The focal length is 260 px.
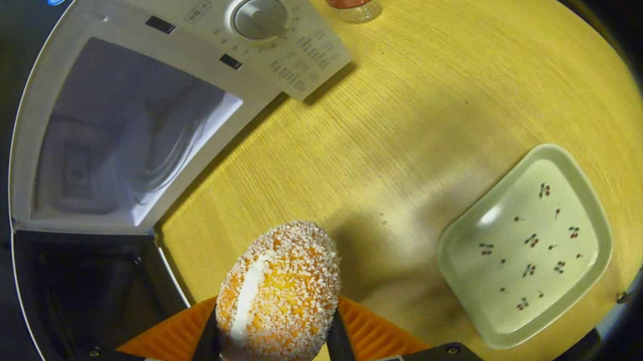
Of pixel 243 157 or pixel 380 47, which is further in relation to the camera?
pixel 243 157

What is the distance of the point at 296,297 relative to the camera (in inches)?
4.01

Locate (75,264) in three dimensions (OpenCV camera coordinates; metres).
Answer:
(-0.303, 0.120, 0.194)

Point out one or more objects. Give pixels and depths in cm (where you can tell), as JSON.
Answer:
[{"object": "dark door", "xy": [76, 293], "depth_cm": 17.1}, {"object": "crumb-coated bun", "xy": [279, 297], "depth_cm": 10.0}, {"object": "control knob", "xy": [261, 17], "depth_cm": 14.9}, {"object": "pale green plate", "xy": [524, 245]}]

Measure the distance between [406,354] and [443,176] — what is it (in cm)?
17.4

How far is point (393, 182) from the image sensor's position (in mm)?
227

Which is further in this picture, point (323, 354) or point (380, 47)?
point (380, 47)

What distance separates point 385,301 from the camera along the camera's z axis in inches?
8.13

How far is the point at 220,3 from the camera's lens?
12.4cm

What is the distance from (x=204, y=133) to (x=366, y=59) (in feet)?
0.700

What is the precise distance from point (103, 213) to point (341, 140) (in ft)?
1.118

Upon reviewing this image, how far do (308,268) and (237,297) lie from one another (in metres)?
0.036

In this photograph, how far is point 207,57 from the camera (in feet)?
0.617

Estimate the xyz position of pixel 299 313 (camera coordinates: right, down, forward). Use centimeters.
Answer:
(-0.7, 6.6, 9.9)

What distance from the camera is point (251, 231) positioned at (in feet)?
0.909

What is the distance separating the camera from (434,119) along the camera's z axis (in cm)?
22.0

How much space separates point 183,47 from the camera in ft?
0.543

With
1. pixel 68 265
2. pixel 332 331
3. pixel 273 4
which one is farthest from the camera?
pixel 68 265
